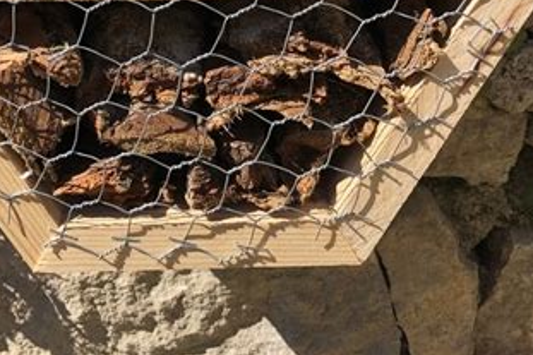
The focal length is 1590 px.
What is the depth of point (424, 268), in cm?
98.2
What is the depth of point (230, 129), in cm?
79.1
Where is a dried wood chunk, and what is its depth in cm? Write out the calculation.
Position in the image: (156, 132)
Opposite edges: (96, 126), (213, 141)
Span in pixels = √((213 - 96)² + (141 - 126)²) = 118 px
Real span ≈ 5.8 cm
Depth = focal length × real span / span in pixels = 1590 × 5.8 / 118 = 78.2 cm
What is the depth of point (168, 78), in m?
0.784
